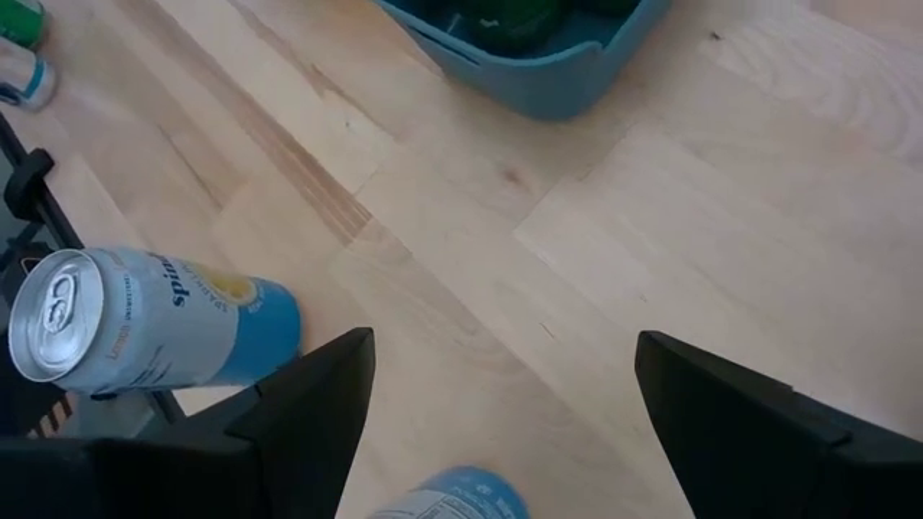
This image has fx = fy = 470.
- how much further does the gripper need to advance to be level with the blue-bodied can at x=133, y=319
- About 2.9 inches
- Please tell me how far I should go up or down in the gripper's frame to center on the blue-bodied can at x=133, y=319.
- 1.3 inches down
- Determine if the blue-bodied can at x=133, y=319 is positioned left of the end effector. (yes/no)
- Yes
